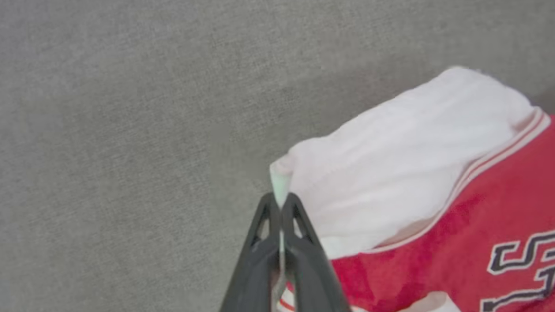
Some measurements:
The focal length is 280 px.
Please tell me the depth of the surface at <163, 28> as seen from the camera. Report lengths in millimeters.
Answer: approximately 225 mm
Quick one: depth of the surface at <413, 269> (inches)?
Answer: approximately 8.0 in
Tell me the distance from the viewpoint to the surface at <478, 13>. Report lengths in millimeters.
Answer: approximately 213 mm
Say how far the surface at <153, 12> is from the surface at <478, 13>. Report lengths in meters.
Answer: approximately 0.258 m
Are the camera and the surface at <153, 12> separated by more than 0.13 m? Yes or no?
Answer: yes
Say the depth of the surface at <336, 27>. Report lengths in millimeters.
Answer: approximately 217 mm
